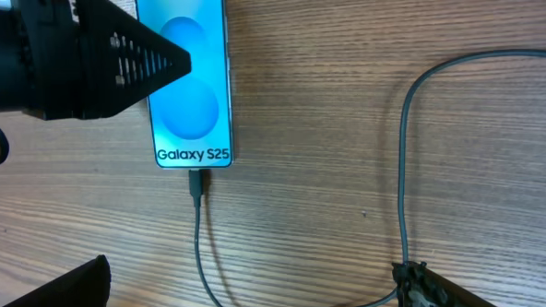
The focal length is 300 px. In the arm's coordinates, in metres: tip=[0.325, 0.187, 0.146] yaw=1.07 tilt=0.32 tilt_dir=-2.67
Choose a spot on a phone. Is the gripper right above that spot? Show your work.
Phone: at (190, 111)
Where the gripper would land: (307, 161)
Gap right in the image ≈ -0.097 m
Gap up in the image ≈ 0.039 m
Image right, in the arm's axes = (cos(yaw), sin(yaw)) = (cos(1.07), sin(1.07)) = (0.480, 0.877)
Image up, in the arm's axes = (-sin(yaw), cos(yaw)) = (-0.877, 0.480)
Move = gap right × image right + gap up × image up = -0.097 × (0.480, 0.877) + 0.039 × (-0.877, 0.480) = (-0.081, -0.066) m
Target = tip + move = (0.325, 0.187) + (-0.081, -0.066) = (0.244, 0.121) m
Length of the move = √((-0.081)² + (-0.066)²) = 0.104 m
Lined up (within 0.02 m)? 0.104 ≥ 0.02, so no
